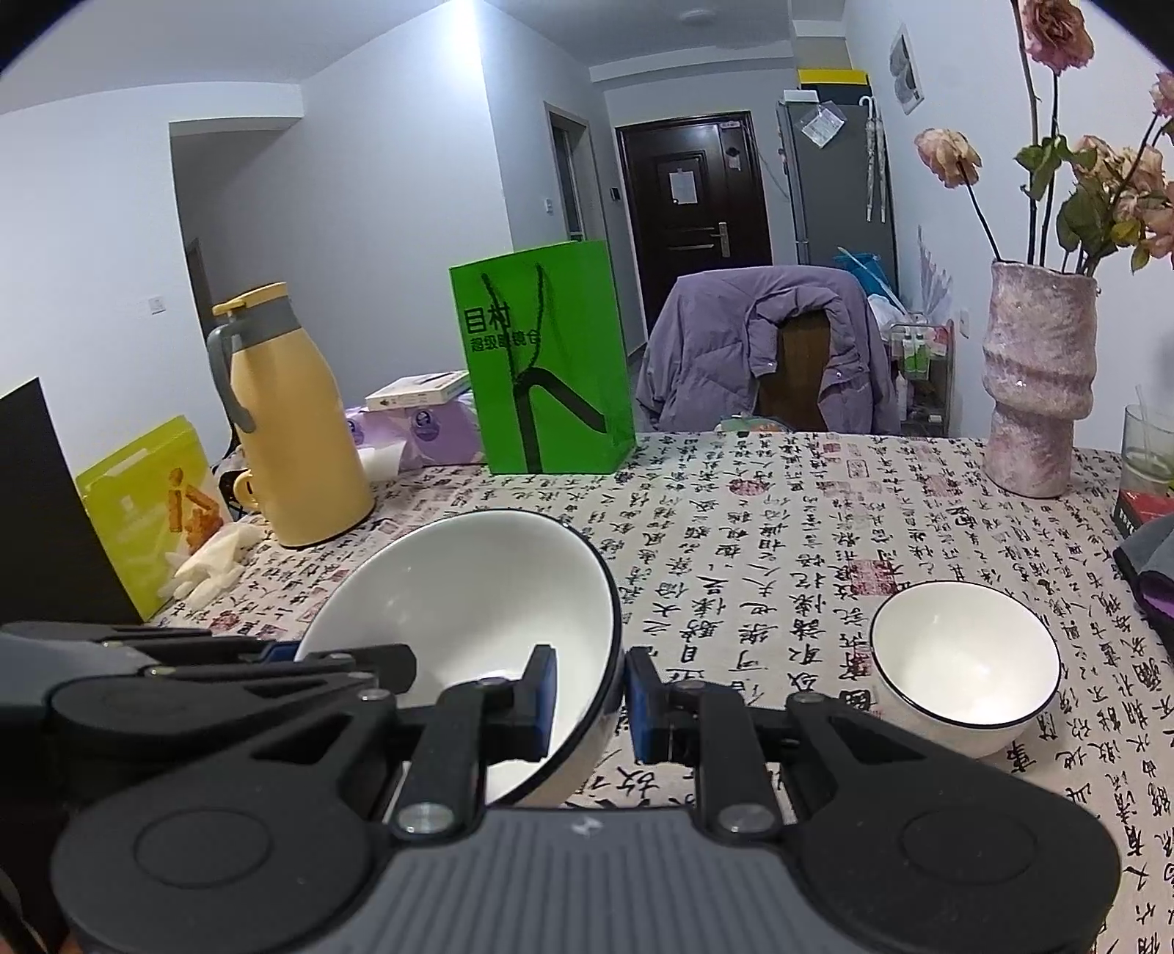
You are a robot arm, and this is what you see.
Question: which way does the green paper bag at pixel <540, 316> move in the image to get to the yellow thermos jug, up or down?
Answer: down

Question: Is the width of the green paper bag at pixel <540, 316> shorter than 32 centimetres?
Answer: Yes.

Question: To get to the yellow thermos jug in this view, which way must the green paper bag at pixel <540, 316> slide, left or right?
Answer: left

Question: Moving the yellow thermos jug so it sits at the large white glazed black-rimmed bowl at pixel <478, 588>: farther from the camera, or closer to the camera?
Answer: closer

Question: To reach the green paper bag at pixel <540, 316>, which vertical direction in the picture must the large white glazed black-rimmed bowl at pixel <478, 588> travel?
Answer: up

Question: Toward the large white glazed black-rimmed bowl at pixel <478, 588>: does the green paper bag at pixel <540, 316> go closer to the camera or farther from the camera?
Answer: closer

